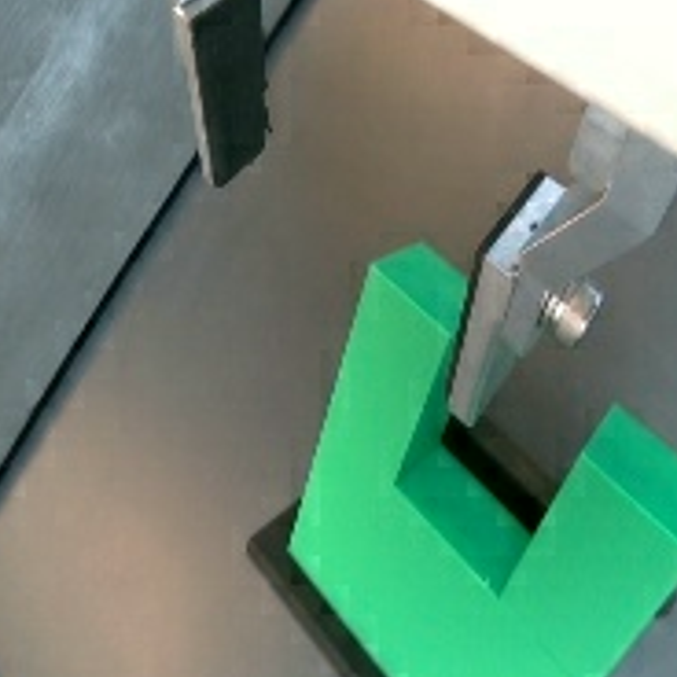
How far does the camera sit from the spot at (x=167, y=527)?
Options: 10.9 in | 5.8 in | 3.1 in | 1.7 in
10.9 in

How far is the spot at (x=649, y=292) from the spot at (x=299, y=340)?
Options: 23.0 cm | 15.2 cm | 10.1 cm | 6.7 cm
15.2 cm

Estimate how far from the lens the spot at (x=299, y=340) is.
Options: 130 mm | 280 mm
280 mm

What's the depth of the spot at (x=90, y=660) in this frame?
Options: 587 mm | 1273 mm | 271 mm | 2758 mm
271 mm

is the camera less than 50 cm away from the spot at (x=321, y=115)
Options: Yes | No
Yes

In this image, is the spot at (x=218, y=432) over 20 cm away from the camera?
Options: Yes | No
Yes

